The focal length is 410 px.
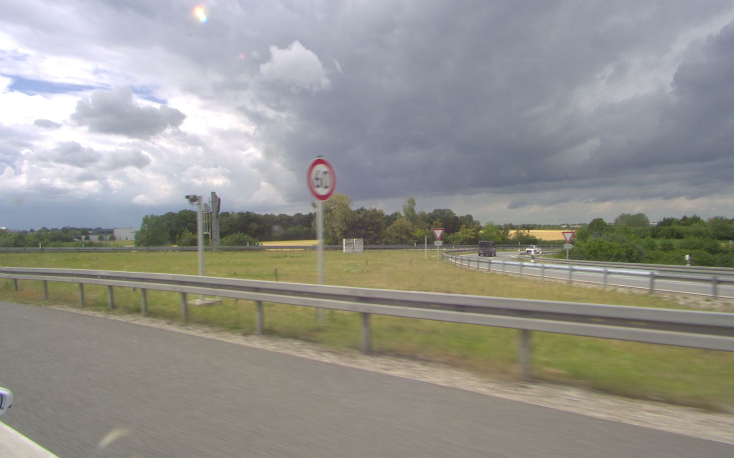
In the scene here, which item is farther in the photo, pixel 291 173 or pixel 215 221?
pixel 215 221

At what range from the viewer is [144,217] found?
213ft

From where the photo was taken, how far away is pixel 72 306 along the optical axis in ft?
30.8

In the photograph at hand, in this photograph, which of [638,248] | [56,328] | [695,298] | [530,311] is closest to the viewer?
[56,328]

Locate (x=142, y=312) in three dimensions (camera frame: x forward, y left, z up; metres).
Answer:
(8.17, 4.51, -1.61)

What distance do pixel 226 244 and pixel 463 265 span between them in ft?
139

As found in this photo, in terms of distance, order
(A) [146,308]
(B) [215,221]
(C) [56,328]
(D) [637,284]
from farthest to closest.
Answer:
(B) [215,221] > (D) [637,284] > (A) [146,308] > (C) [56,328]

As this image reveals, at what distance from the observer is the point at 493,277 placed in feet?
73.4

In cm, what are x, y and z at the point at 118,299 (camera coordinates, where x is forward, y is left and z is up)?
(983, 601, -163)

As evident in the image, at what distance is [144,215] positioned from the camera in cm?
6582

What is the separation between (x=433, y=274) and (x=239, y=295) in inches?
696

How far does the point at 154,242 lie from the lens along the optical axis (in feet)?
211

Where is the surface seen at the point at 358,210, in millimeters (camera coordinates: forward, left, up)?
(77881, 1525, 3361)

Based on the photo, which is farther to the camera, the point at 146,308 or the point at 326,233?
the point at 326,233

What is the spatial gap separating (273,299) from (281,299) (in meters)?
0.16

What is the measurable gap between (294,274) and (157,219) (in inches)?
2125

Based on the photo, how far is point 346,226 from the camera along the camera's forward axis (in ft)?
238

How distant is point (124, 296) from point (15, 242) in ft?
225

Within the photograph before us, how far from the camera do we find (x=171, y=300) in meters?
10.8

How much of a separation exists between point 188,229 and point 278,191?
63.2 meters

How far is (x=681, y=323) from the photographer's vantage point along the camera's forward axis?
897 centimetres

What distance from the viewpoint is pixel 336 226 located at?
233 feet

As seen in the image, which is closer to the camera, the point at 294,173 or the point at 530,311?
the point at 294,173
